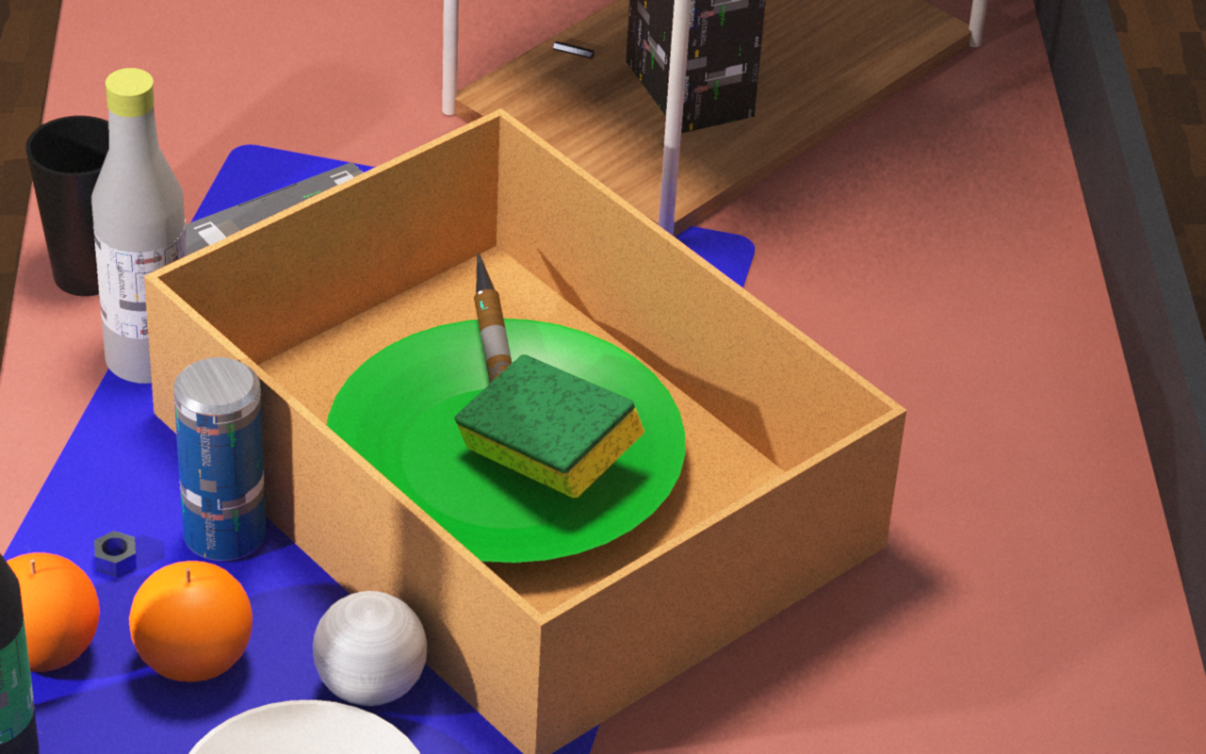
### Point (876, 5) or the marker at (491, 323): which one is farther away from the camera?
point (876, 5)

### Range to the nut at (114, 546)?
1.94m

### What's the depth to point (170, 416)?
2.03m

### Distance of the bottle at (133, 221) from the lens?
1.98m

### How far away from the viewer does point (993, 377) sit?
2.12m

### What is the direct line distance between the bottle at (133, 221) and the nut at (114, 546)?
0.21m

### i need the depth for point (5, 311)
3.30m

